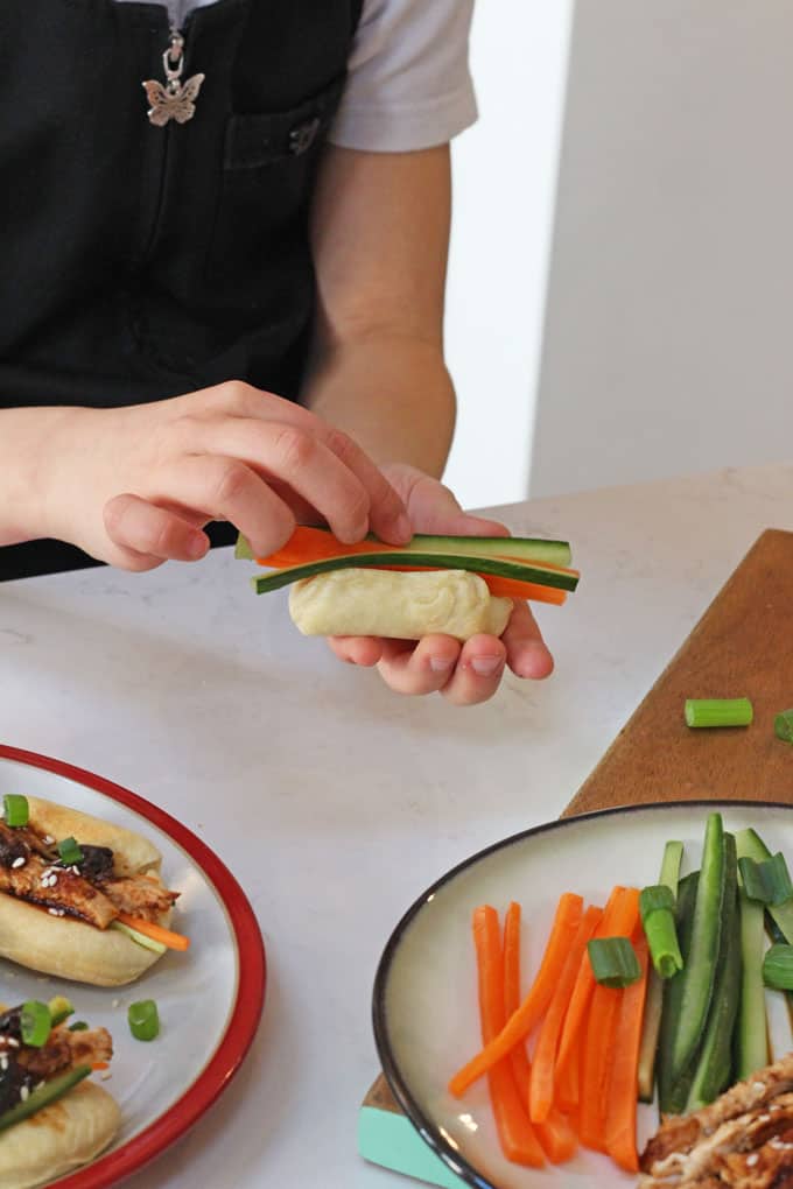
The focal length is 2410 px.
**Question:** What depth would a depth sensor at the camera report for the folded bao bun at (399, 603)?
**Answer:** 82.2 cm

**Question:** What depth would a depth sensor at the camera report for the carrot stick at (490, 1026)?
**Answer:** 70.3 cm

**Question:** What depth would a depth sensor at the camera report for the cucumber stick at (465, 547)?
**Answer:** 83.1 cm

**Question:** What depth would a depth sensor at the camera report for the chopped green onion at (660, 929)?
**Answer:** 73.2 cm

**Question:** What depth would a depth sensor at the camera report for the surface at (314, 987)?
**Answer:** 75.2 cm

